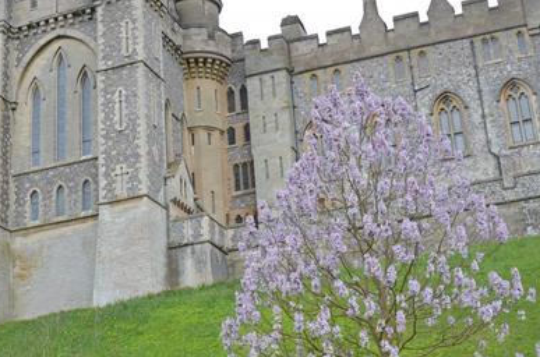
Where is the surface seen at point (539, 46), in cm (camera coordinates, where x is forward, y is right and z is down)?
(4422, 1401, -685)

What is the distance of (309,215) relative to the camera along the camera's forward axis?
16778 mm

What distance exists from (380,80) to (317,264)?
3255 centimetres

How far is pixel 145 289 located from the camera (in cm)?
3844

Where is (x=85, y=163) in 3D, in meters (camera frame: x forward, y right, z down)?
(43.00, -9.29, -0.73)

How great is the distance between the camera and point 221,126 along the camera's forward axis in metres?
49.8

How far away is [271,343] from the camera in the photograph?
15957mm

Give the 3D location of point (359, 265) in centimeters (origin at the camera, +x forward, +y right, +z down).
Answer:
(1736, 183, 179)

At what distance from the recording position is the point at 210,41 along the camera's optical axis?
164 ft

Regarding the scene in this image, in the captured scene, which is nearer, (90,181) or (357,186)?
(357,186)

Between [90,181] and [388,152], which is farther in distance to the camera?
[90,181]

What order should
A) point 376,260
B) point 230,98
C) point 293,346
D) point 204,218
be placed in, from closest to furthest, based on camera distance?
point 376,260 < point 293,346 < point 204,218 < point 230,98

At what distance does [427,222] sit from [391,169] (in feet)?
4.79

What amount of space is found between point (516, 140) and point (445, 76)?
17.9ft

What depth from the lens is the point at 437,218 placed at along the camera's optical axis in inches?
639

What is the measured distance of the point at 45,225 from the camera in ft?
140

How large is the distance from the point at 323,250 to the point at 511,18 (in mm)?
31887

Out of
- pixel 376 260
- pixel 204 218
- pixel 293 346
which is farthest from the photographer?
pixel 204 218

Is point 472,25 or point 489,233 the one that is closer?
point 489,233

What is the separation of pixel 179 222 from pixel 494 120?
17.2 m

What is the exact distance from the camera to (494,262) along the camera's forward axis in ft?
97.8

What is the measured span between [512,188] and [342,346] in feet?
69.9

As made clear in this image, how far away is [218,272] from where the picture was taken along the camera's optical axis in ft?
132
